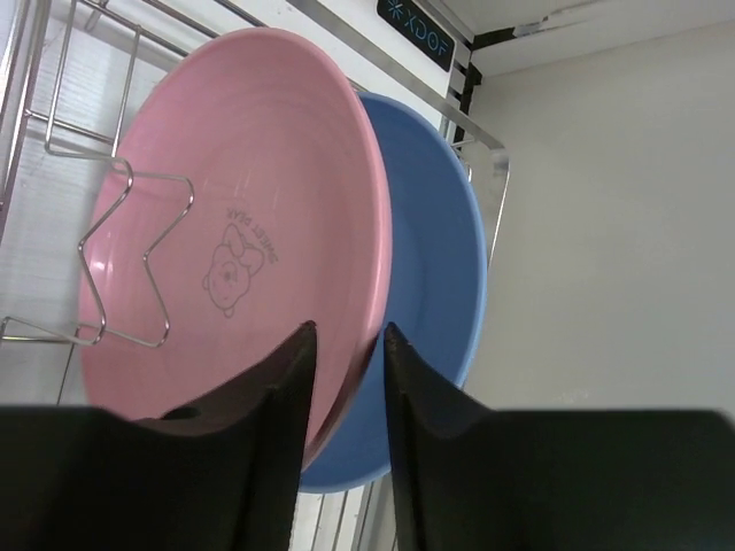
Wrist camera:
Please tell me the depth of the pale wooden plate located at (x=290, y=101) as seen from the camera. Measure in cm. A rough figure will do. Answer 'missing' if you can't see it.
missing
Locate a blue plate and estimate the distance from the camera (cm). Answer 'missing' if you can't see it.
(x=448, y=276), 19 centimetres
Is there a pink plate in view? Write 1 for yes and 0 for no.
1
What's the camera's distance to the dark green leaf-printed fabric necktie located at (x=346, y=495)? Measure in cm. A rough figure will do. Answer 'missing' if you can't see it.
missing
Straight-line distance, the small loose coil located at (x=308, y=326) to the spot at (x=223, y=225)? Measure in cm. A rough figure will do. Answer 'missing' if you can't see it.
missing
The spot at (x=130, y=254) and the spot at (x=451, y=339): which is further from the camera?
The spot at (x=130, y=254)
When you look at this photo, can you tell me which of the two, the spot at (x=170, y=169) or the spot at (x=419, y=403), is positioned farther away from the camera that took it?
The spot at (x=170, y=169)
